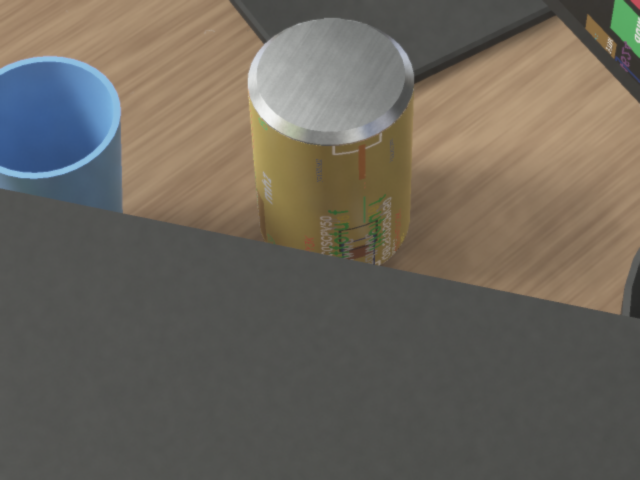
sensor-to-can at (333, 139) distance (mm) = 781
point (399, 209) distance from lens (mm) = 847
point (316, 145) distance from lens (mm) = 782
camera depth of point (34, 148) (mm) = 847
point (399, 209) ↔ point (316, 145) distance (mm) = 80
